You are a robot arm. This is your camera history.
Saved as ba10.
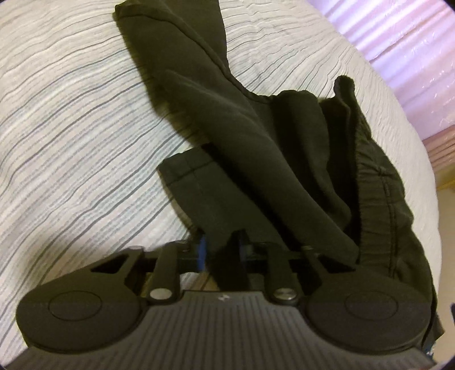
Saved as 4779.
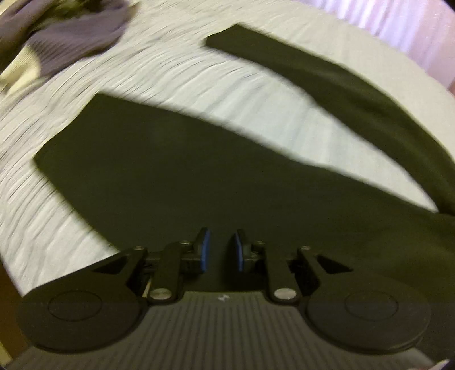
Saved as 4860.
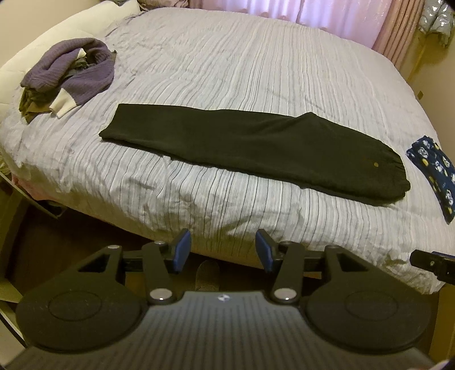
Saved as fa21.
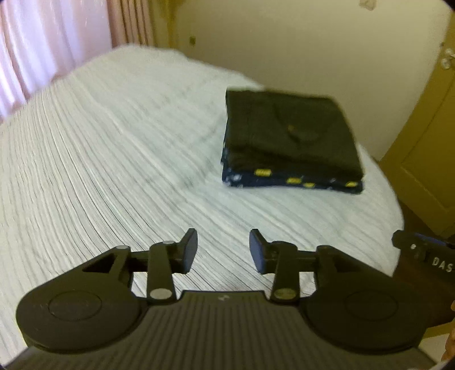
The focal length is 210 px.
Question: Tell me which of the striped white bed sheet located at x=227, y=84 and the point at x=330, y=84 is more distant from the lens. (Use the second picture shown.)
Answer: the point at x=330, y=84

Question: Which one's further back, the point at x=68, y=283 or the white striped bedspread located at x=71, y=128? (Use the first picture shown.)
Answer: the white striped bedspread located at x=71, y=128

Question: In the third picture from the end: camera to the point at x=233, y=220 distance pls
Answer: 16.8 cm

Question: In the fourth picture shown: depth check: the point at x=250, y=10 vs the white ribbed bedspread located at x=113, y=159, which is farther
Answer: the point at x=250, y=10

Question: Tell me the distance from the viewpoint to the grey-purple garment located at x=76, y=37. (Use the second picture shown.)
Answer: 25.2 cm

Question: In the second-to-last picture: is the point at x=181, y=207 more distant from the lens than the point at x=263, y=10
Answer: no

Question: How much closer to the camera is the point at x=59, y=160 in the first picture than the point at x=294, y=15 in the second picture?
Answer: 44.0 cm

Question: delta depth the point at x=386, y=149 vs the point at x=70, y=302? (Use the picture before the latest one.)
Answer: 45.7 cm

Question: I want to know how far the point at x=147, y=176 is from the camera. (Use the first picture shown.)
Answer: 14.6 cm

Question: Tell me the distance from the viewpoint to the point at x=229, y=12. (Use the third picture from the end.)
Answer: 47.2 cm

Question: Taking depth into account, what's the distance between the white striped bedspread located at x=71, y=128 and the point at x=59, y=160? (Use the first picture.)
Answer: 2.6 cm

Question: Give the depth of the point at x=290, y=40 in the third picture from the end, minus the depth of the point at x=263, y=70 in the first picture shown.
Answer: 14.1 cm

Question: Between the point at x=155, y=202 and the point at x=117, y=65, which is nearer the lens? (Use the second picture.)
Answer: the point at x=155, y=202

